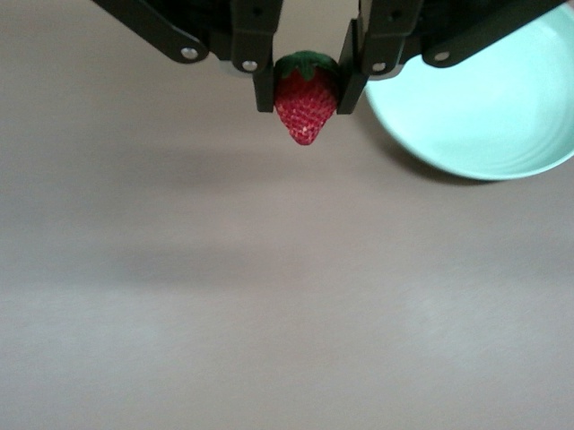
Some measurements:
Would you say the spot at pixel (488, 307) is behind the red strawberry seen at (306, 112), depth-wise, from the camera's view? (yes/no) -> yes
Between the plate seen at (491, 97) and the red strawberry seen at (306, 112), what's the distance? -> Estimated: 24.6 cm.
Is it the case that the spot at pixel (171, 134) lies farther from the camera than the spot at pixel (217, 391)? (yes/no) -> yes
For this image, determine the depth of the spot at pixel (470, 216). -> Approximately 28.4 cm.
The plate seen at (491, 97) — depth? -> I'd estimate 30.6 cm.
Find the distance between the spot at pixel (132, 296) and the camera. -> Close to 27.7 cm.
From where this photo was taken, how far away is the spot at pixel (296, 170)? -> Estimated at 29.9 cm.
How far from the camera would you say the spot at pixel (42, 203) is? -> It's 29.9 cm away.
